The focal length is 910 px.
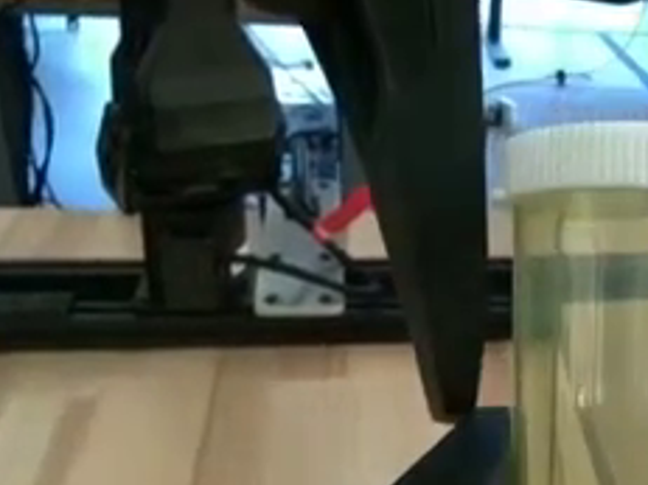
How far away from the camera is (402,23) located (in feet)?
0.334

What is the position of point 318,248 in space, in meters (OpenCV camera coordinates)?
(0.000, 0.004, 0.566)

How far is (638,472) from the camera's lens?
9.0 centimetres

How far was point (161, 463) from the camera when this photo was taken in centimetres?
45.1

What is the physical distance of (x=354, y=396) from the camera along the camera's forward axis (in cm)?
49.1

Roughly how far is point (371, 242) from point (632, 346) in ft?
1.748

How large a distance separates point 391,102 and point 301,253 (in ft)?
1.503

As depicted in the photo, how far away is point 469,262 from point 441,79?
0.067 ft

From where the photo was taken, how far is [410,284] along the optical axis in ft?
0.334

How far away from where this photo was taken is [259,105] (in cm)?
48.7

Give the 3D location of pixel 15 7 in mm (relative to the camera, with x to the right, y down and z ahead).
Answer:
(-436, -343, 1496)

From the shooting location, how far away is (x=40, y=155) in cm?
168.2

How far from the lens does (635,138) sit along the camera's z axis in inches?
3.52

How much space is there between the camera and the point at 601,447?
9.1 centimetres

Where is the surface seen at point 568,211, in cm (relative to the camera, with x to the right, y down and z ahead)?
(2.6, -0.3, 9.4)

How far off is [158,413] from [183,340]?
0.197 feet

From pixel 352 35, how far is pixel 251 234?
0.425 metres
